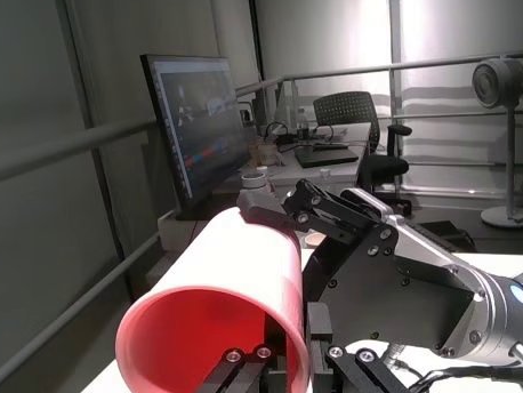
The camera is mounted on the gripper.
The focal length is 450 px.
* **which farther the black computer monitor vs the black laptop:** the black laptop
